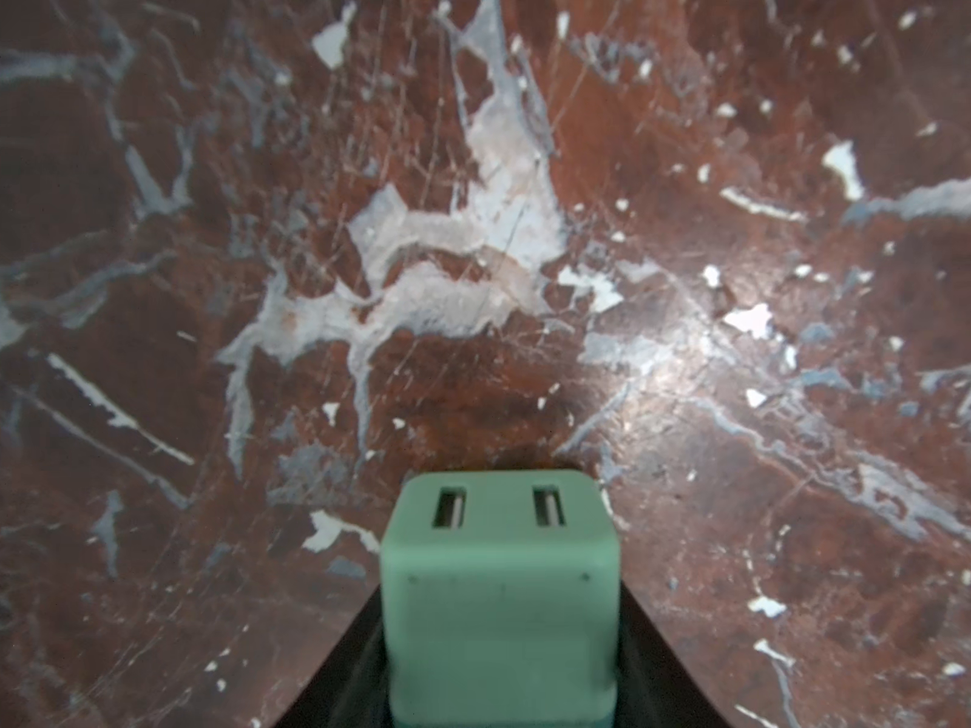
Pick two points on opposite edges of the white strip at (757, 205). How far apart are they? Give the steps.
Real size ≈ 1.6 cm
Opposite edges: (720, 192), (800, 221)
Size in the image = √((800 − 720)² + (221 − 192)²) = 85 px
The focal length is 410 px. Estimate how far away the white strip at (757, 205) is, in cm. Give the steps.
Depth = focal length × real size ÷ size in the image = 410 × 1.6 ÷ 85 = 7.7 cm
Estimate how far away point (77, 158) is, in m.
0.071
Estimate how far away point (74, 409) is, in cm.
8.4
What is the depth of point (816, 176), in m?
0.073
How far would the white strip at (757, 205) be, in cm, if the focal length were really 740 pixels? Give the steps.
Depth = focal length × real size ÷ size in the image = 740 × 1.6 ÷ 85 = 13.9 cm
